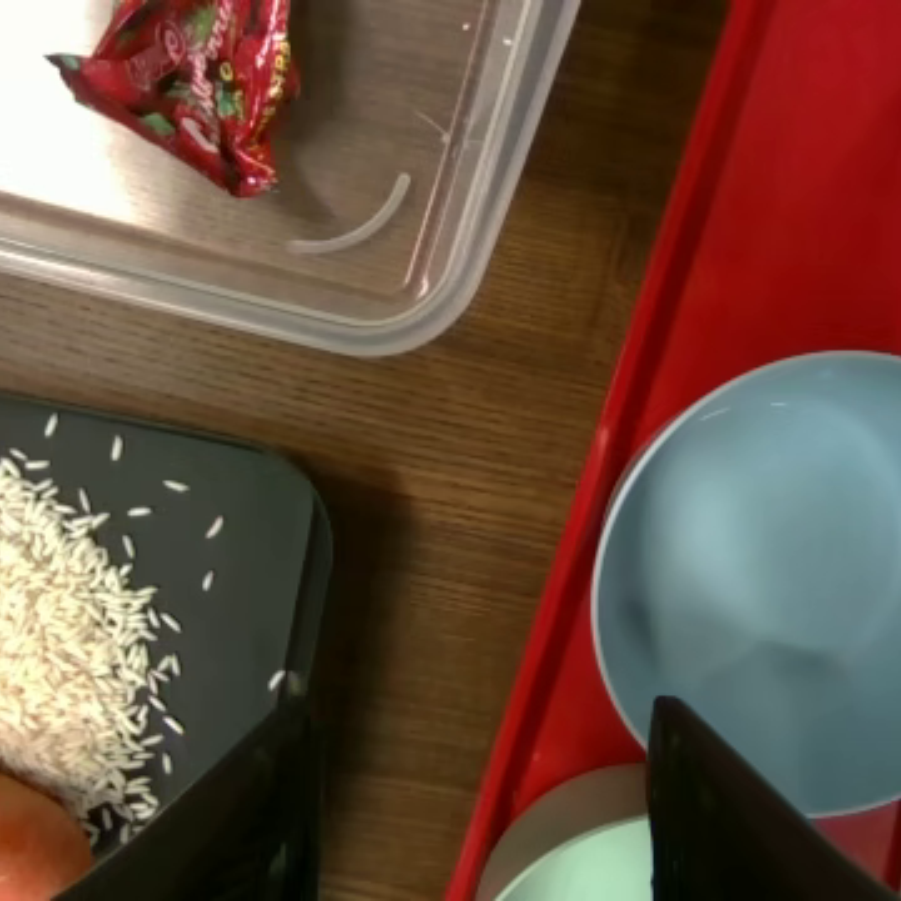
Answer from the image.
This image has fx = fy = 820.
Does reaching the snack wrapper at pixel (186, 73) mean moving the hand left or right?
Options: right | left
left
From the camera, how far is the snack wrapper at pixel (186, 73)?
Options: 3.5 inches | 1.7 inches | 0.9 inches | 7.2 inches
7.2 inches
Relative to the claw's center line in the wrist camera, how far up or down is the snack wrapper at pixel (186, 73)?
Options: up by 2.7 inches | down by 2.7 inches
up by 2.7 inches
